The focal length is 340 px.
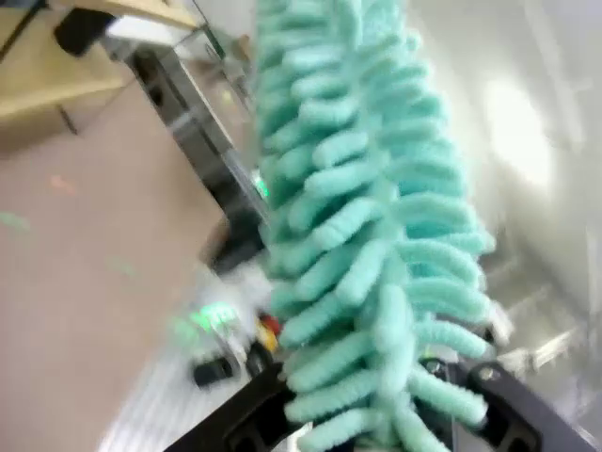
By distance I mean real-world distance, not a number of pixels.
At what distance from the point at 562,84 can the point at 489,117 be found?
42.48 inches

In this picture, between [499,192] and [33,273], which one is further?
[499,192]

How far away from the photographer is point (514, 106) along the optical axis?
2432 millimetres

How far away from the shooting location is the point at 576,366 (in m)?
2.090

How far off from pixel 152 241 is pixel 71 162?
24.9 centimetres

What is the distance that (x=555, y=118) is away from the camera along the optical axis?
2.036 m

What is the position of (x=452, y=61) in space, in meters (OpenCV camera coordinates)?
(1.484, -1.652, 2.811)

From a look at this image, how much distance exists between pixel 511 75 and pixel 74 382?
3.168 meters

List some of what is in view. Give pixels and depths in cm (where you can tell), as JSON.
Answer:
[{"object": "shelf", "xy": [43, 71], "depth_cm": 34.0}, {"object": "duster", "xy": [366, 216]}]

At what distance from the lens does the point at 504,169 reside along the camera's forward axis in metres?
3.072

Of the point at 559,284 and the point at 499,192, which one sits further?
the point at 499,192

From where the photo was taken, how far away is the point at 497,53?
222.5 centimetres

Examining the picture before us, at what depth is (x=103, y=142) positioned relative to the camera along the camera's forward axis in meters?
0.660

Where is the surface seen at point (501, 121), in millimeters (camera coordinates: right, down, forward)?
(1889, -1025, 2702)

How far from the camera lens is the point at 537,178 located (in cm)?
261.3

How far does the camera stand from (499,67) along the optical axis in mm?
2301

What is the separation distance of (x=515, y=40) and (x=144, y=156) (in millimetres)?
2689

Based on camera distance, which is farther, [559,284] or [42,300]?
[559,284]
